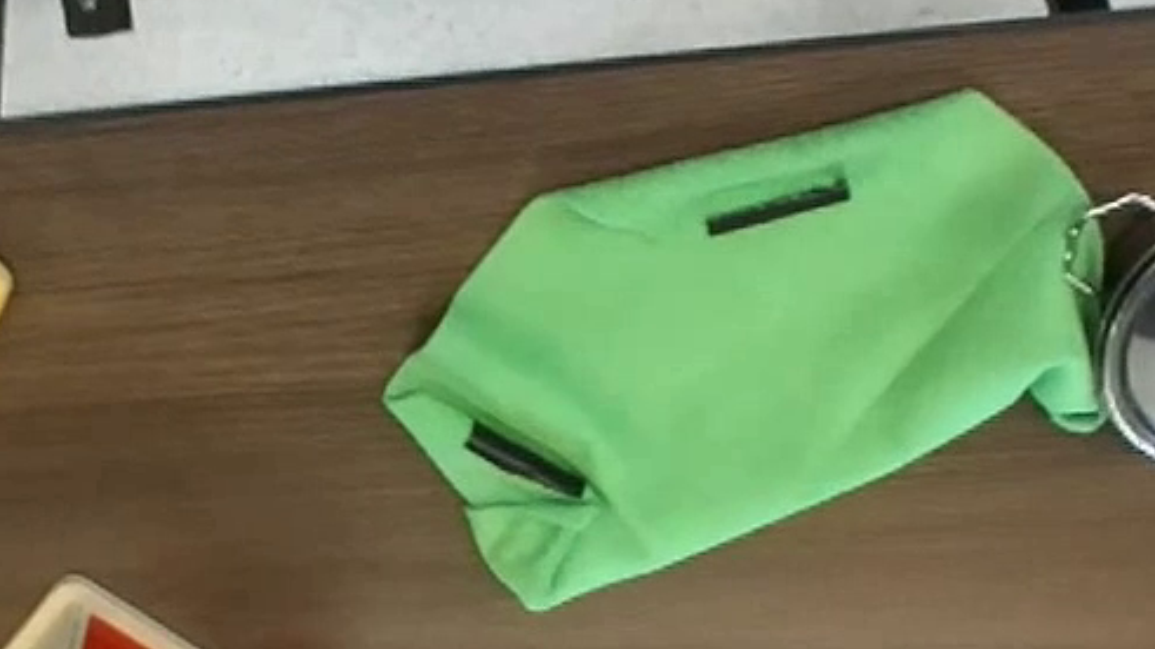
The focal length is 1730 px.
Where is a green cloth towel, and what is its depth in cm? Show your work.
Position in the image: (742, 318)
Edges: (420, 443), (1082, 226)
Apparent size = sqrt((1082 - 420)^2 + (443 - 226)^2) = 697 px
Actual size ≈ 24.2 cm
Distance from the camera = focal length * actual size / apparent size = 1730 * 24.2 / 697 = 60.1 cm
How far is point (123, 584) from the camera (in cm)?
68.7
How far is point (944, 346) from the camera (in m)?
0.606
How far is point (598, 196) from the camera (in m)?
0.602
